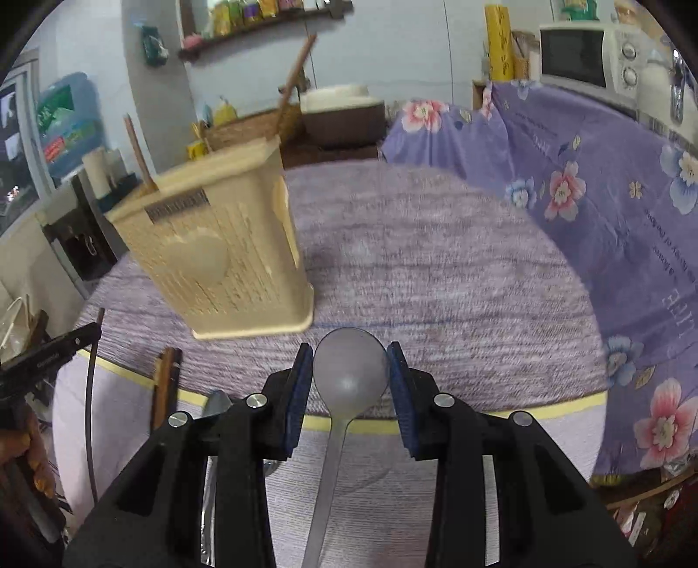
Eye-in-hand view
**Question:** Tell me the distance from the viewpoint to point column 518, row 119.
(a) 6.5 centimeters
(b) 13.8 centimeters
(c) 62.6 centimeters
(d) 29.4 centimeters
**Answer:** c

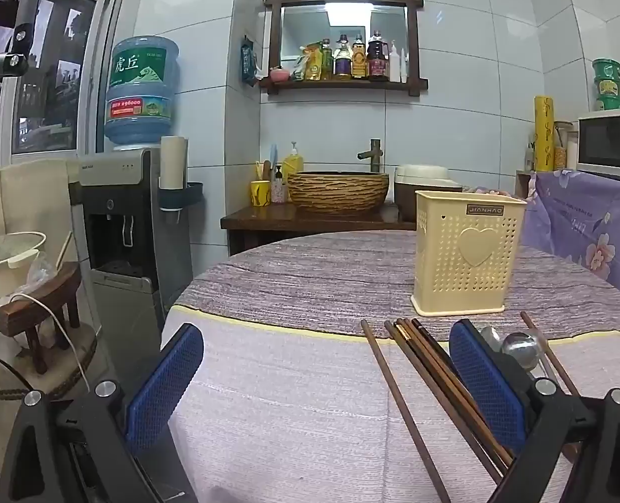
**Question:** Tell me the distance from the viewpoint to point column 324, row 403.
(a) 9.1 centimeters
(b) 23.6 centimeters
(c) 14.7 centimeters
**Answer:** b

